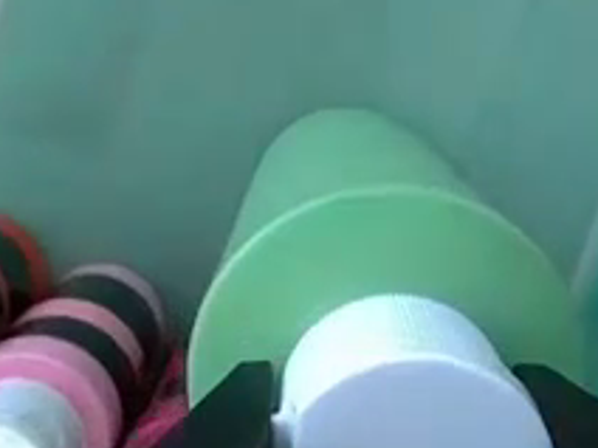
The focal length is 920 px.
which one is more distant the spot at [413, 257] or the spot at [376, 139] the spot at [376, 139]
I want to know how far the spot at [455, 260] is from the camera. about 10.6 cm
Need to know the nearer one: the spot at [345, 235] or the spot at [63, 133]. the spot at [345, 235]
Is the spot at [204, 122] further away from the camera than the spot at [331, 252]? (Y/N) Y
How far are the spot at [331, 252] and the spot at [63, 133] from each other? about 15.6 cm
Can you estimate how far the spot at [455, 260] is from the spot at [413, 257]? about 0.5 cm
